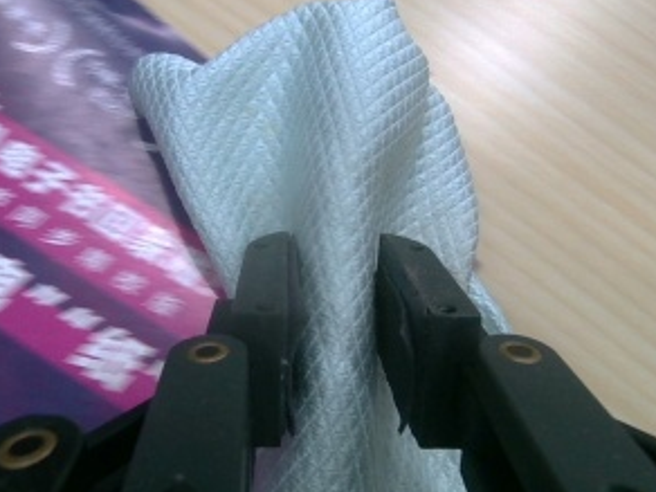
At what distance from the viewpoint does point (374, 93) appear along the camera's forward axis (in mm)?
96

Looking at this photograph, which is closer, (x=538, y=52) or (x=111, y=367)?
(x=111, y=367)

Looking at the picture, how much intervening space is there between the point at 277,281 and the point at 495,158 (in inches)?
4.23

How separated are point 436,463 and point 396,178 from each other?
2.27 inches

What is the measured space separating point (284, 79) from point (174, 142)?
28 millimetres

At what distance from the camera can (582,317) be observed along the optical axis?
14.4 cm

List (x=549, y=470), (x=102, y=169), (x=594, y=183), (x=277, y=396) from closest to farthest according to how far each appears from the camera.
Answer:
(x=549, y=470)
(x=277, y=396)
(x=102, y=169)
(x=594, y=183)

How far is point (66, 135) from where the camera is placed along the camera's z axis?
4.84 inches

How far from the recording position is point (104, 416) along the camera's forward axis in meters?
0.100

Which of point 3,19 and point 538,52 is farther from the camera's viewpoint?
point 538,52

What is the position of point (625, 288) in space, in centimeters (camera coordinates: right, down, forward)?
(8.7, 1.3, 15.1)

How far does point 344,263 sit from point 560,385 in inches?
1.55

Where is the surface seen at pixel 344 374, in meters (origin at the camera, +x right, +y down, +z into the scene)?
(0.003, 0.022, 0.085)

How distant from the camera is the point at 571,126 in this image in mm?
173

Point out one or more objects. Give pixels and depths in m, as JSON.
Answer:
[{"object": "quilted white cloth", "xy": [320, 165], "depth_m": 0.094}]

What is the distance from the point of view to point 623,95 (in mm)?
185

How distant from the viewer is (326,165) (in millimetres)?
93

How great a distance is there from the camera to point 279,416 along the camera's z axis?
72mm
